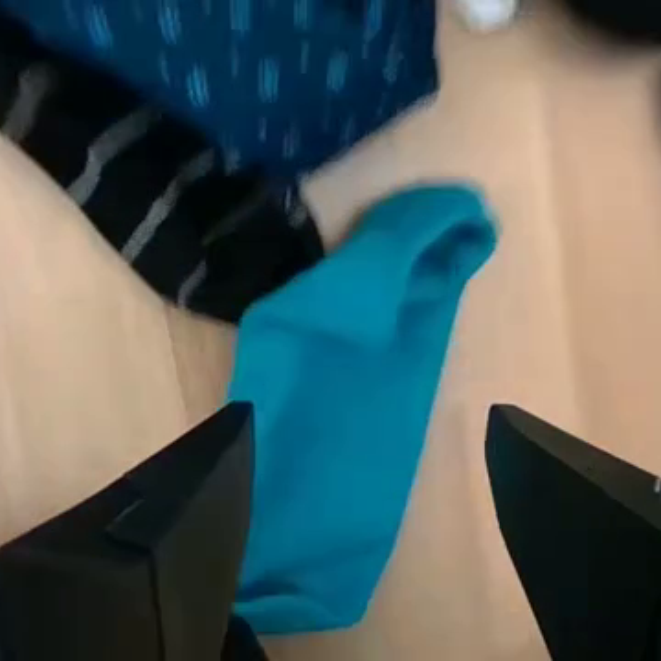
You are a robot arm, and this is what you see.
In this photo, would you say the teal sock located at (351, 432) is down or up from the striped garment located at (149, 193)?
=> down
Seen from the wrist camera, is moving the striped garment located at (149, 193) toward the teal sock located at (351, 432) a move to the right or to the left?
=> right
